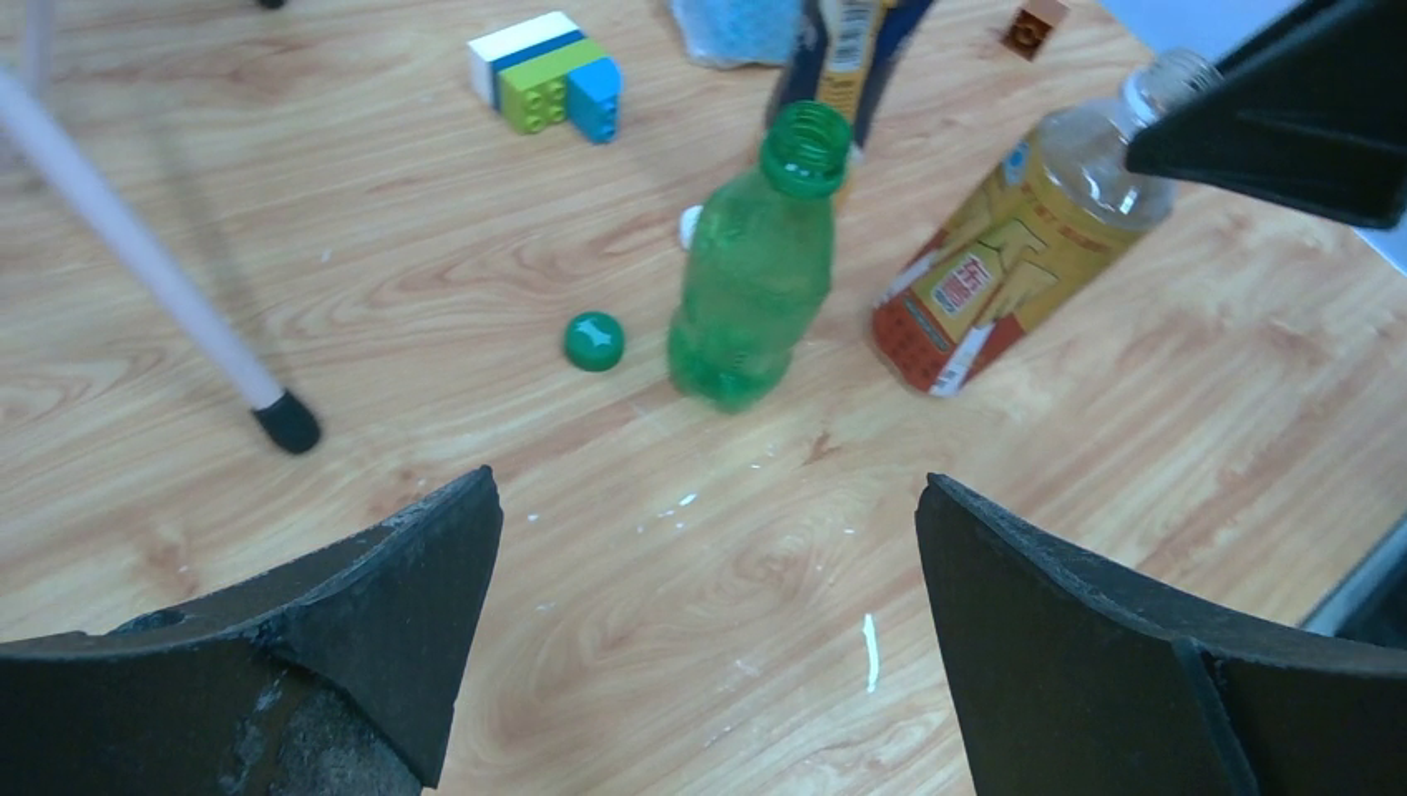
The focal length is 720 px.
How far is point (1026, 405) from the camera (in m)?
0.402
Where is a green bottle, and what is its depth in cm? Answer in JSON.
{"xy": [764, 232], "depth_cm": 25.7}
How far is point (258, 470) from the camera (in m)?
0.302
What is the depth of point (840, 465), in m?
0.359
